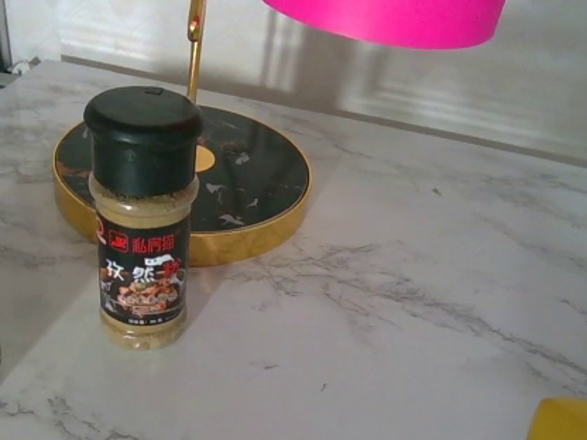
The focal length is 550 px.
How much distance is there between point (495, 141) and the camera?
491mm

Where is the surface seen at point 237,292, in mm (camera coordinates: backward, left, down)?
(-275, 28, 37)

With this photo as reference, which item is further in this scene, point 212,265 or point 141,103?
point 212,265

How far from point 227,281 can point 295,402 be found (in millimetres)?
77

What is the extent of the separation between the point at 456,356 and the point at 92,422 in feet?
0.552

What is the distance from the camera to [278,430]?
21.5 cm

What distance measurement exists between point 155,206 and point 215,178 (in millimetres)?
128

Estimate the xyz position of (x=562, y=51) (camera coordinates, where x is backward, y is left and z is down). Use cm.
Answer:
(-44.5, -20.3, -12.8)

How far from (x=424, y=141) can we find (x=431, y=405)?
262mm

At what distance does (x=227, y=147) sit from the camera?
0.352m

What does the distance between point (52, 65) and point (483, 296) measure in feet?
1.251

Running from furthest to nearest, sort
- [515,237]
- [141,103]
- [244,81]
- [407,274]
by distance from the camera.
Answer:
[244,81] → [515,237] → [407,274] → [141,103]

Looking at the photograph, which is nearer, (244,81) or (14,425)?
(14,425)

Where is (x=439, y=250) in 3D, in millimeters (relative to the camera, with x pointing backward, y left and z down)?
(-337, -86, 18)

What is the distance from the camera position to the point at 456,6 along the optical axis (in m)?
0.166

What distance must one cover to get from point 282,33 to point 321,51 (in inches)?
1.36

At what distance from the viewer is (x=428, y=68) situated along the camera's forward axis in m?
0.462

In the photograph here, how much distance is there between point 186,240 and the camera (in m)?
0.218

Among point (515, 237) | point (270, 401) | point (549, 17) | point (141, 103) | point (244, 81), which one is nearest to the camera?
point (141, 103)

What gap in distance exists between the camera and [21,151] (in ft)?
1.125

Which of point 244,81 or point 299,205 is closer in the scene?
point 299,205

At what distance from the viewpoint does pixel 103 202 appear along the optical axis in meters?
0.195

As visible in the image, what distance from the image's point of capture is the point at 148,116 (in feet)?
0.602
